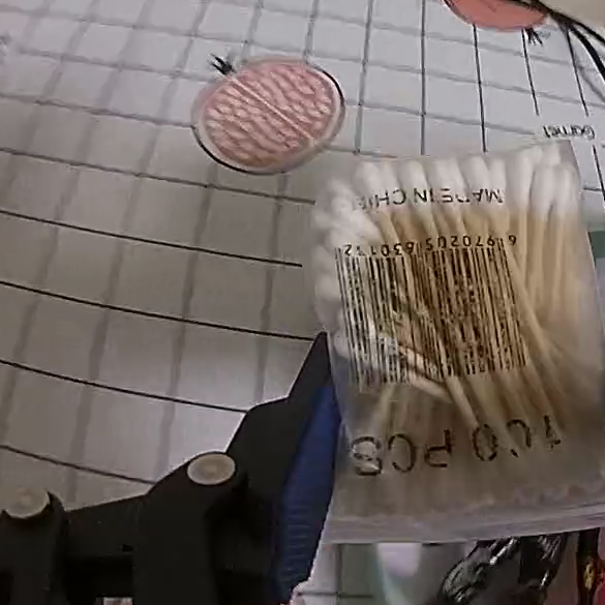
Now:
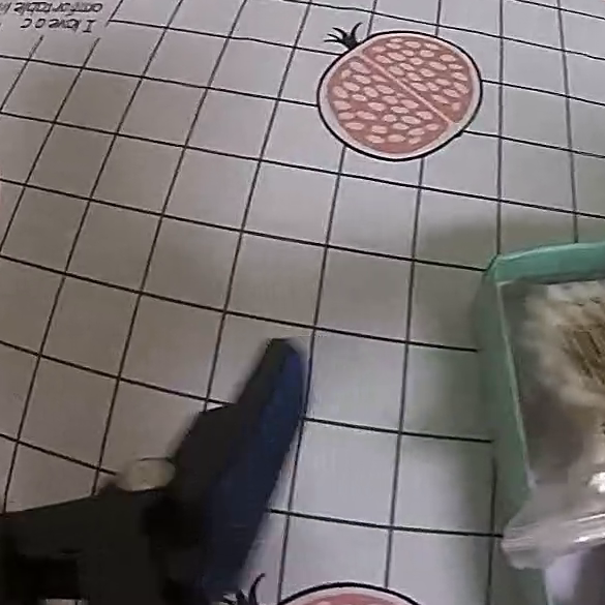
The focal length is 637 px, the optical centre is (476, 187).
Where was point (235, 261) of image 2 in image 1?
[119, 263]
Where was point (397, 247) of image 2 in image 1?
[259, 250]
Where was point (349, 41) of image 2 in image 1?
[225, 69]
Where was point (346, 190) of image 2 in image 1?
[217, 201]
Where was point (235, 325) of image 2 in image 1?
[117, 318]
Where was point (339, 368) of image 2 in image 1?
[206, 356]
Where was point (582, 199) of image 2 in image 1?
hidden
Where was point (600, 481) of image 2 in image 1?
moved
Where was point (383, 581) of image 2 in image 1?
hidden
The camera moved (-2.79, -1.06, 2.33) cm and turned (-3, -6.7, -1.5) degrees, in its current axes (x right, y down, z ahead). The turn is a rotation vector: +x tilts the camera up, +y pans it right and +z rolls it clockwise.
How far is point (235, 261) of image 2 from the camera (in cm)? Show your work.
Match in image 1: (119, 263)
Lens distortion: too large to triangulate
Depth by eye ≈ 19.7 cm
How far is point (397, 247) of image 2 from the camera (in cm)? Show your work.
Match in image 1: (259, 250)
Lens distortion: too large to triangulate
Depth by eye ≈ 21.3 cm
